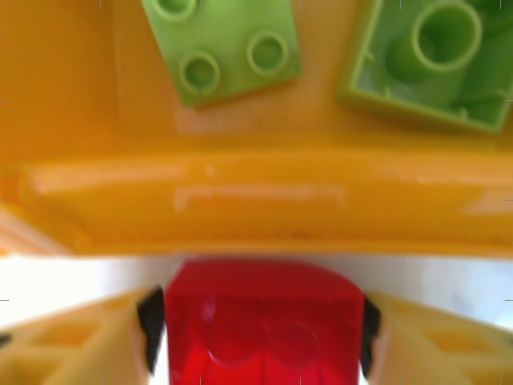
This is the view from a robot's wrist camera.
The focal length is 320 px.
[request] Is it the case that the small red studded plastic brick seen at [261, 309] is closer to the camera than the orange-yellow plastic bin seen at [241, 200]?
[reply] No
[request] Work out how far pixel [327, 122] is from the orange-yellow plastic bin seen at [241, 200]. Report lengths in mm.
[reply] Somewhere around 46 mm.
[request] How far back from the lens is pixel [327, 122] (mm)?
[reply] It's about 86 mm away.
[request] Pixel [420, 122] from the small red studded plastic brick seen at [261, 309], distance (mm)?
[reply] Around 59 mm.
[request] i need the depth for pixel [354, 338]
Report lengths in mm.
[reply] Estimated at 76 mm.
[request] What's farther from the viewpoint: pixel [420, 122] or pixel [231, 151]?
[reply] Farther: pixel [420, 122]
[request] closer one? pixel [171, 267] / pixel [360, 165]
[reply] That's pixel [360, 165].
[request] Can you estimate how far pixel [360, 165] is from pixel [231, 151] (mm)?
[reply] They're about 20 mm apart.
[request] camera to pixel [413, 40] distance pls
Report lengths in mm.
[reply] Estimated at 64 mm.
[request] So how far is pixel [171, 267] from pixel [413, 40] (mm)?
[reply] Around 89 mm, point to point.
